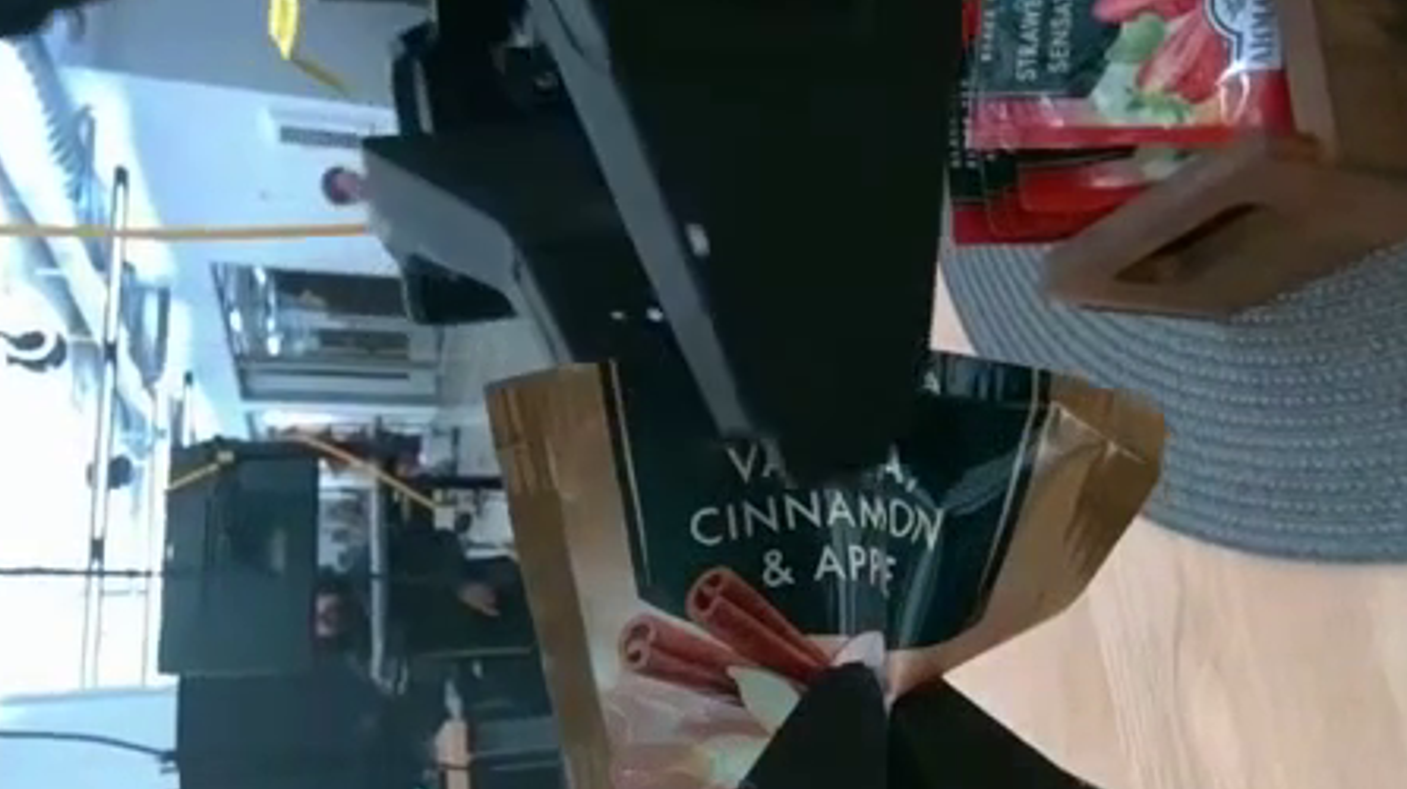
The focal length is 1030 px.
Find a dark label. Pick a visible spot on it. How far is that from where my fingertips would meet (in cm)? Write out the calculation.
Where the fingertips would meet: at (863, 691), depth ~ 11.0 cm
Dark label: at (869, 553), depth ~ 10.0 cm
Forward = object depth - fingertip depth = 10.0 - 11.0 = -1.0 cm
Right of the fingertips ~ 0.0 cm
Down from the fingertips ~ -1.5 cm
Straight-line distance = sqrt(forward**2 + right**2 + down**2) = sqrt((-1.0)**2 + 0.0**2 + (-1.5)**2) = 1.8 cm
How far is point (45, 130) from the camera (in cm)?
336.5
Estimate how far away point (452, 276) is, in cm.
14.3
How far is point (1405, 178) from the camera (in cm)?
20.2
